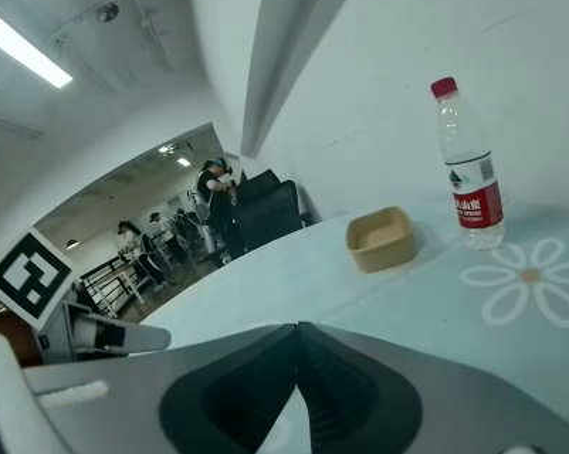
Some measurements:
Am I right that pixel 278,231 is closer to the camera than pixel 376,274, or not? Answer in JSON.
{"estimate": false}
Please report the distance between the lens and pixel 480,275. Answer in feet. Answer in JSON.
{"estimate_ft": 0.6}
Which one is closer to the lens, pixel 118,141 or pixel 273,183, in this image? Answer in JSON.
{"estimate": "pixel 273,183"}
Pixel 314,41: more than 1 foot from the lens or not? Answer in JSON.
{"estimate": true}
